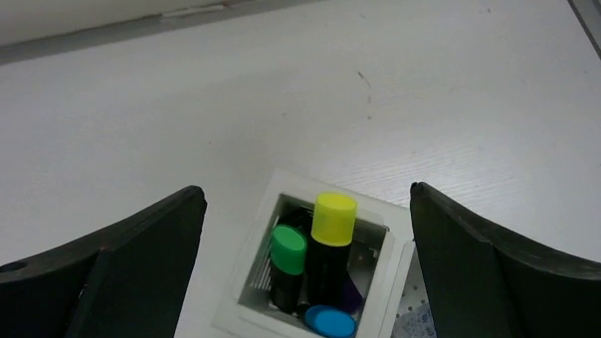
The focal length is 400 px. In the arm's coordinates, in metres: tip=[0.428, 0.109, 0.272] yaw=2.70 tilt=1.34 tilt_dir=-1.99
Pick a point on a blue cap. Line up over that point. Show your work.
Blue cap: pixel (329, 322)
Spot straight below the gripper: (329, 249)
Gap right in the image ~ 0.000 m
Gap up in the image ~ -0.041 m
Image right, in the arm's axes = (cos(yaw), sin(yaw)) = (cos(2.70), sin(2.70)) = (-0.904, 0.427)
Image up, in the arm's axes = (-sin(yaw), cos(yaw)) = (-0.427, -0.904)
Move = gap right * image right + gap up * image up = 0.000 * (-0.904, 0.427) + (-0.041) * (-0.427, -0.904) = (0.018, 0.037) m
Goal = tip + move = (0.428, 0.109) + (0.018, 0.037) = (0.446, 0.146) m
Length of the move = sqrt(0.018**2 + 0.037**2) = 0.041 m
Lined up to begin with (within 0.02 m)? 0.041 >= 0.02, so no
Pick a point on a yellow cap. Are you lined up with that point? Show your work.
Yellow cap: pixel (334, 217)
Spot straight below the gripper: (329, 249)
Gap right in the image ~ 0.005 m
Gap up in the image ~ 0.016 m
Image right, in the arm's axes = (cos(yaw), sin(yaw)) = (cos(2.70), sin(2.70)) = (-0.904, 0.427)
Image up, in the arm's axes = (-sin(yaw), cos(yaw)) = (-0.427, -0.904)
Move = gap right * image right + gap up * image up = 0.005 * (-0.904, 0.427) + 0.016 * (-0.427, -0.904) = (-0.011, -0.012) m
Goal = tip + move = (0.428, 0.109) + (-0.011, -0.012) = (0.417, 0.097) m
Length of the move = sqrt((-0.011)**2 + (-0.012)**2) = 0.016 m
Lined up (within 0.02 m)? 0.016 < 0.02, so yes
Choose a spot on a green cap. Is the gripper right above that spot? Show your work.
Green cap: pixel (289, 251)
Spot straight below the gripper: (329, 249)
Gap right in the image ~ -0.025 m
Gap up in the image ~ 0.000 m
Image right, in the arm's axes = (cos(yaw), sin(yaw)) = (cos(2.70), sin(2.70)) = (-0.904, 0.427)
Image up, in the arm's axes = (-sin(yaw), cos(yaw)) = (-0.427, -0.904)
Move = gap right * image right + gap up * image up = -0.025 * (-0.904, 0.427) + 0.000 * (-0.427, -0.904) = (0.023, -0.011) m
Goal = tip + move = (0.428, 0.109) + (0.023, -0.011) = (0.451, 0.098) m
Length of the move = sqrt(0.023**2 + (-0.011)**2) = 0.025 m
Lined up (within 0.02 m)? 0.025 >= 0.02, so no
